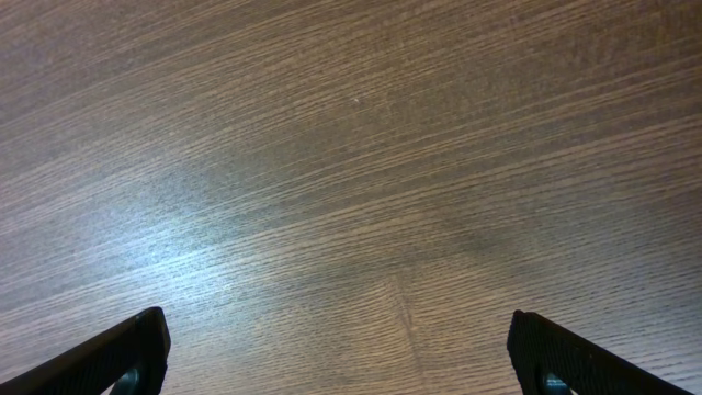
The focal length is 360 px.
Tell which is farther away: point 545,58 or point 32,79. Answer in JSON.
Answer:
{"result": "point 32,79"}
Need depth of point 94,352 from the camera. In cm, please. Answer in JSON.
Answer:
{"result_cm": 6.7}
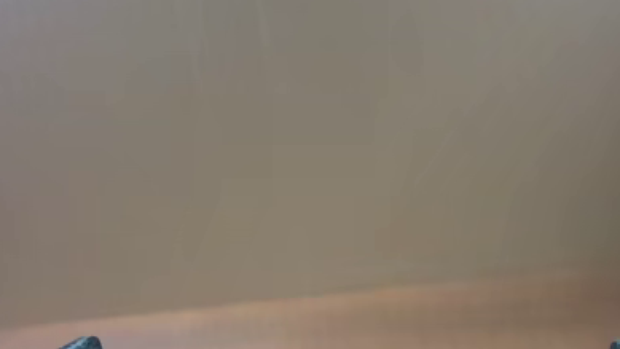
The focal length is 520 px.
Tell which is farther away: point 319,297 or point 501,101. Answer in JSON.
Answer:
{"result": "point 319,297"}
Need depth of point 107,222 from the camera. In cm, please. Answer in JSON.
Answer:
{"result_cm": 71.6}
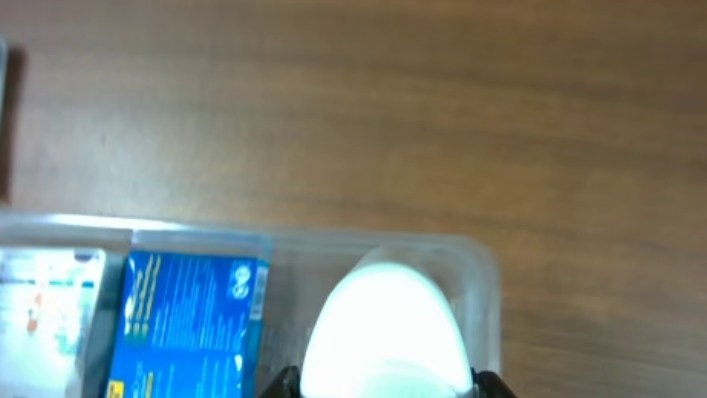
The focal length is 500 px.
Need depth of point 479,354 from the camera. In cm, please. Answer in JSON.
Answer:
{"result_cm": 30.5}
